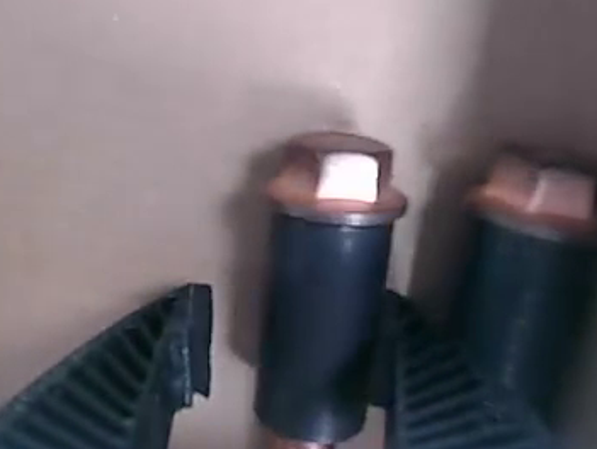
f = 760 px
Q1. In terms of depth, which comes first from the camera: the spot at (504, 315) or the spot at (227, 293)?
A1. spot at (504, 315)

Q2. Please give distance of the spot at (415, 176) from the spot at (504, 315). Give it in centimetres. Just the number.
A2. 2.8

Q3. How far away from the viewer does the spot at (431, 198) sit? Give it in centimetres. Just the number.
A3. 13.4

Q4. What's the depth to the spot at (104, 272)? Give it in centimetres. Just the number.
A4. 14.2

